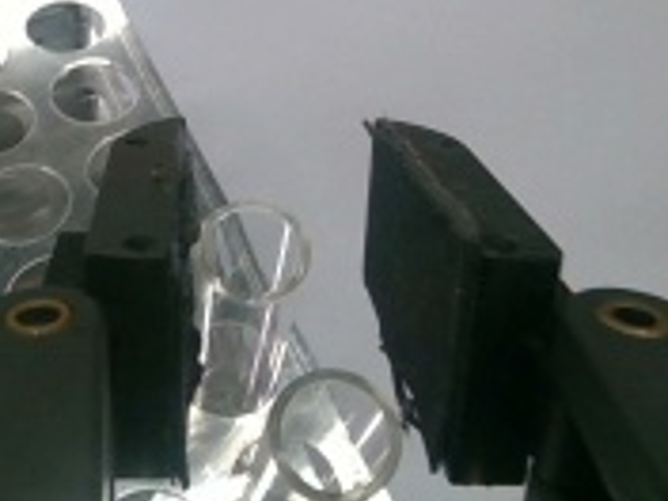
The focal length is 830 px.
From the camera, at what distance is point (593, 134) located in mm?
288

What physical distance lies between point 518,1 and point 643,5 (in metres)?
0.048

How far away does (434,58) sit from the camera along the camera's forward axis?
0.298 m

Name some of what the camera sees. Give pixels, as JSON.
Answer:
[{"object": "clear glass tube", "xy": [252, 271]}]

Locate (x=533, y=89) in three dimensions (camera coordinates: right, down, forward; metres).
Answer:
(0.067, -0.056, 0.296)

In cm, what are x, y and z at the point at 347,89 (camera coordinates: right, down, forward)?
(0.4, -5.6, 28.5)

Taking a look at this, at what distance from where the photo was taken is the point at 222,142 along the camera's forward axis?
0.865ft

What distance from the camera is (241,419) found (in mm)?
123

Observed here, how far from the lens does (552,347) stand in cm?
8.3

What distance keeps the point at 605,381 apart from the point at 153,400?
0.041 meters

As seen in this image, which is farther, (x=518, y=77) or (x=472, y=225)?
(x=518, y=77)

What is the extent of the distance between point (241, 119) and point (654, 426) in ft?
0.713

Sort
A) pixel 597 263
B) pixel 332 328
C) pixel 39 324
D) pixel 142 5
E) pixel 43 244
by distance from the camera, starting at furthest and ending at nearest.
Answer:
pixel 142 5 → pixel 597 263 → pixel 332 328 → pixel 43 244 → pixel 39 324

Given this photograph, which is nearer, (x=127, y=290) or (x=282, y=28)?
(x=127, y=290)

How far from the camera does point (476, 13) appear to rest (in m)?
0.315

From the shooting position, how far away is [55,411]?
6.2 centimetres

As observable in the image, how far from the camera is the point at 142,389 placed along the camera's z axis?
0.082m

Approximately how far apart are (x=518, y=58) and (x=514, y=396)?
0.236 m
